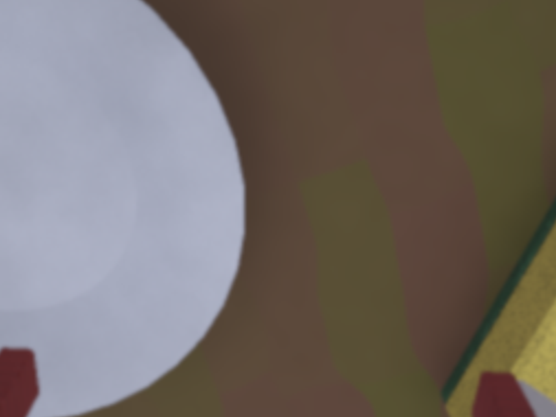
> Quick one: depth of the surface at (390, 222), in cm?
19.7 cm.
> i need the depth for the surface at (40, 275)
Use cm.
19.3 cm.
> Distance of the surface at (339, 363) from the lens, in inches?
8.6 in.
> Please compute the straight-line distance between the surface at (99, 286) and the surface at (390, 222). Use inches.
3.9 in.
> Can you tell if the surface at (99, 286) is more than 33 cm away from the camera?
No.
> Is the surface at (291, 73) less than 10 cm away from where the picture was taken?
No.
